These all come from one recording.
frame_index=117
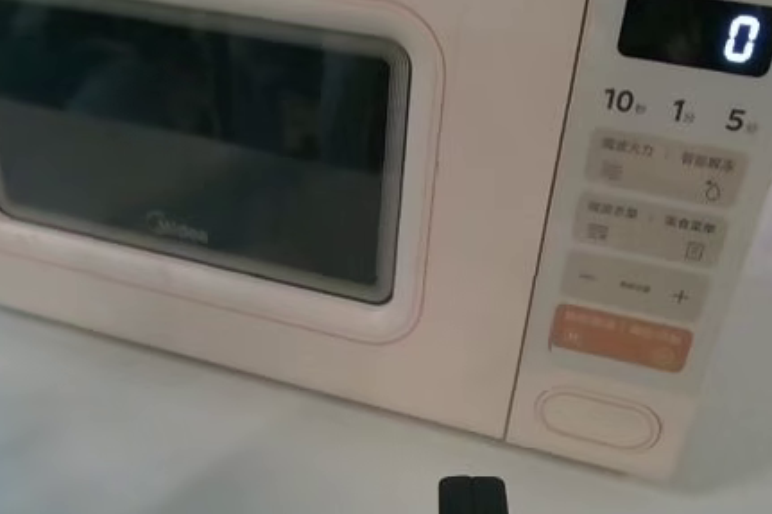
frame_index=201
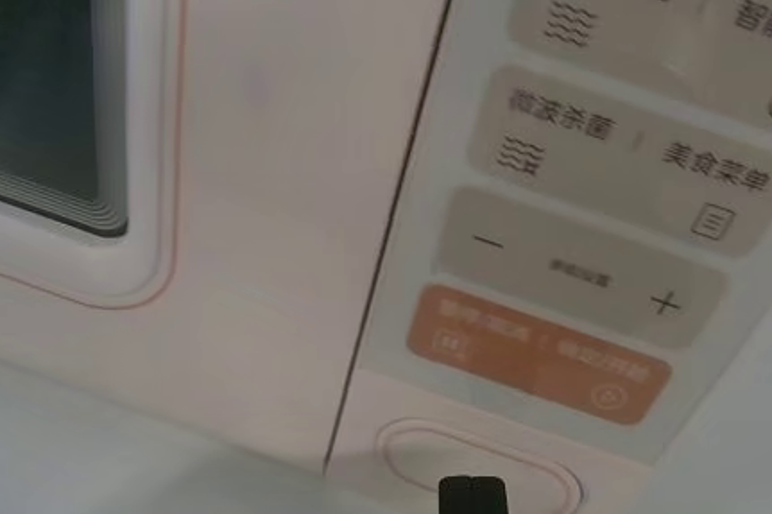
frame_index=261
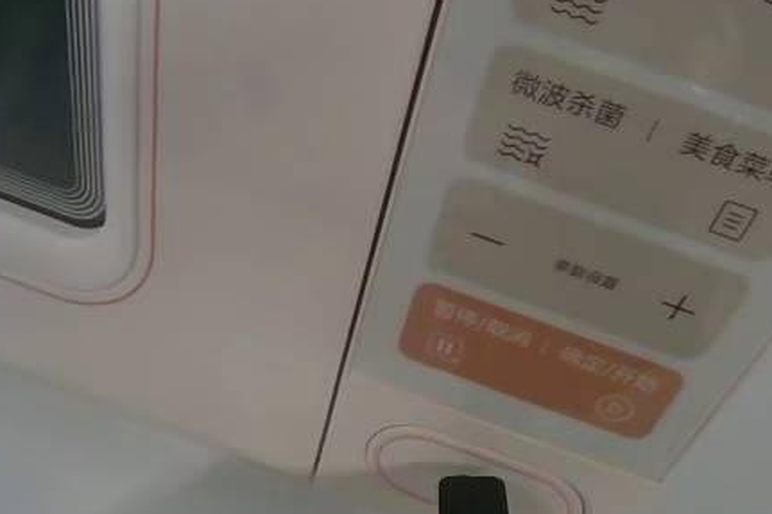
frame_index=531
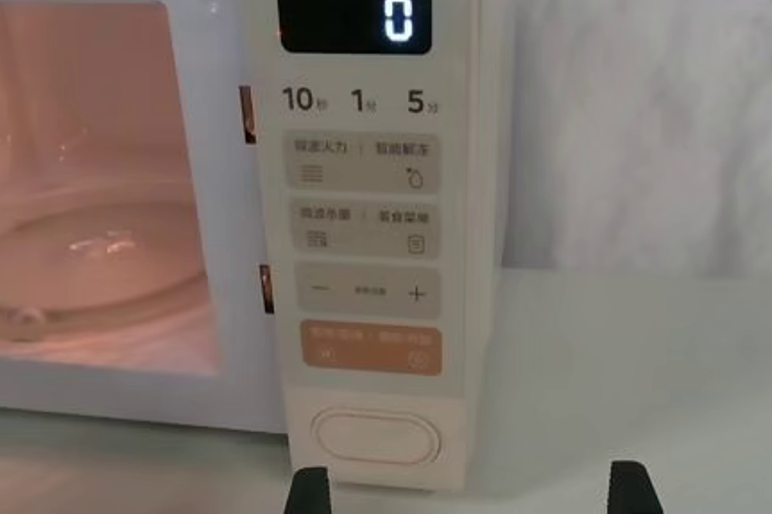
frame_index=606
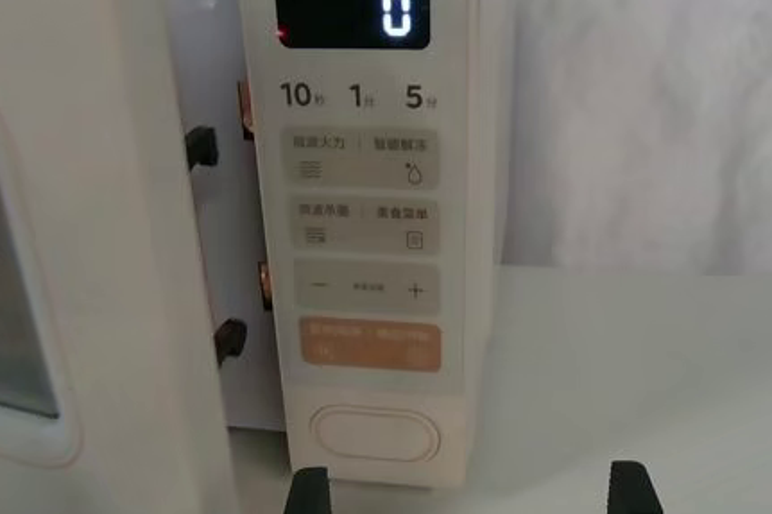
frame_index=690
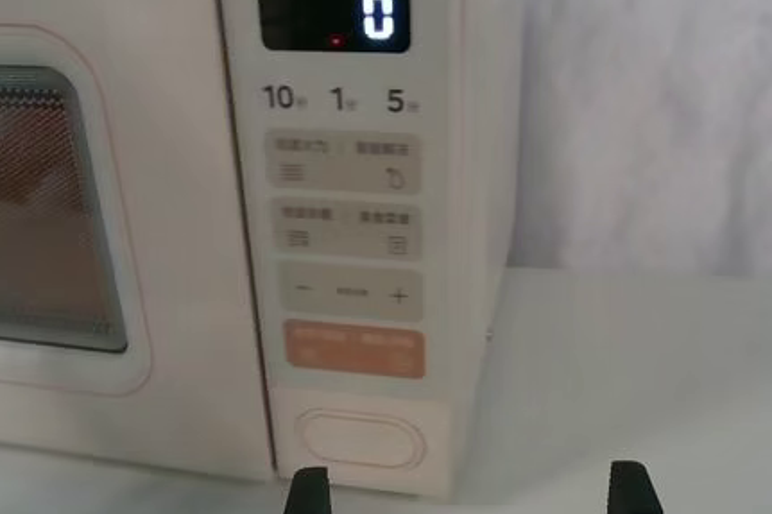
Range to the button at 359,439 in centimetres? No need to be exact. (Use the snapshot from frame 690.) I'd say 31 centimetres.
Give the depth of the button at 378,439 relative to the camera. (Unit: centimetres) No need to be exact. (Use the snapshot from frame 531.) 31 centimetres from the camera.
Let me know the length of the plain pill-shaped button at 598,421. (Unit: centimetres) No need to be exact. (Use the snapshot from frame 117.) It comes to about 6 centimetres.
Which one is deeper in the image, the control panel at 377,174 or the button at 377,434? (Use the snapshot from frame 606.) The button is the more distant one.
